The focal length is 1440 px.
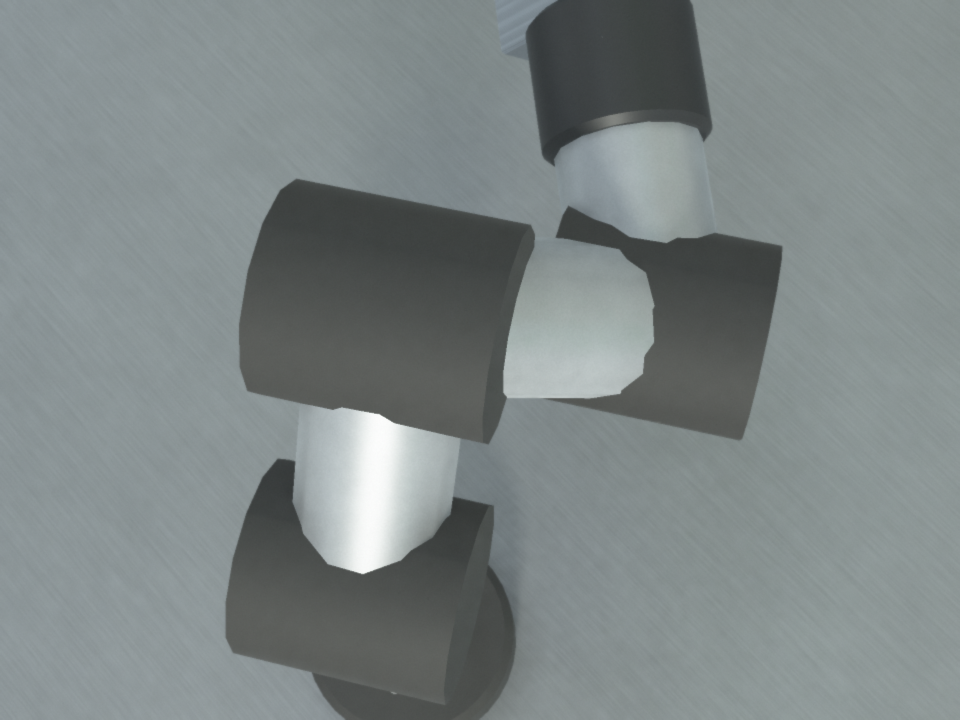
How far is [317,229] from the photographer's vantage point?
0.459 metres

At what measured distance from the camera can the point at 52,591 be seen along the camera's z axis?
2.389 ft

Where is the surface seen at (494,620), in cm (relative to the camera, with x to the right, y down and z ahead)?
(0.7, 12.2, 67.4)

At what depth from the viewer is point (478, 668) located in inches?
26.29

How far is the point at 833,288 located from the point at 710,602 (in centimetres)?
17.9

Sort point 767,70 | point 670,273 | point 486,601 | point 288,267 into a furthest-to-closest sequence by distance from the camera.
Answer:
point 767,70 > point 486,601 > point 670,273 > point 288,267

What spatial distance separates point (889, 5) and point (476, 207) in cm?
25.9

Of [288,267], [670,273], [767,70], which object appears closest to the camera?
[288,267]

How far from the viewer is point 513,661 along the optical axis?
0.696 meters

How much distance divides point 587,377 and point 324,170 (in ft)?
1.086

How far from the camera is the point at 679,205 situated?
20.86 inches

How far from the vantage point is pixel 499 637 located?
0.672 metres

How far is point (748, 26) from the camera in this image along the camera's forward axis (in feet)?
2.640

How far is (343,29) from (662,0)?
1.050 feet

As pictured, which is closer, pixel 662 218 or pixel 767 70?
pixel 662 218

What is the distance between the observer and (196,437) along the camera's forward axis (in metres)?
0.749

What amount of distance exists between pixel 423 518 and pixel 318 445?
0.045 meters

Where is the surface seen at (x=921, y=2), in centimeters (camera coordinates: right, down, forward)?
(24.7, -20.0, 80.2)

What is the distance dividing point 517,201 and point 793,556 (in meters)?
0.238

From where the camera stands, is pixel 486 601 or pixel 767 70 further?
pixel 767 70

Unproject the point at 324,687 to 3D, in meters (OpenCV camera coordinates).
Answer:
(-0.073, 0.153, 0.671)

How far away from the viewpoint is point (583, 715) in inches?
27.24

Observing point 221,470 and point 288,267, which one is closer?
point 288,267
